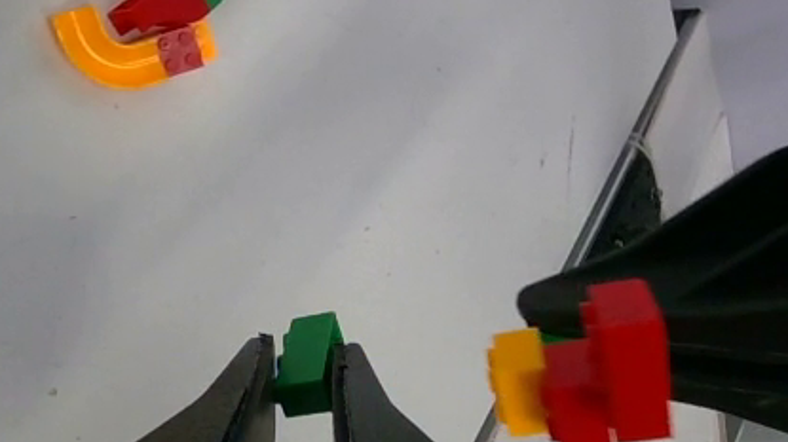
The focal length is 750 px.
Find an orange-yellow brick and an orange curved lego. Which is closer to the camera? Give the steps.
Orange-yellow brick: at (515, 357), depth ≈ 14.9 cm
Orange curved lego: at (114, 63), depth ≈ 26.2 cm
Depths: 14.9 < 26.2
Closer: orange-yellow brick
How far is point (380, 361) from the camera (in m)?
0.419
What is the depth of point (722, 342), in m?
0.145
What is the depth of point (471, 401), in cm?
49.9
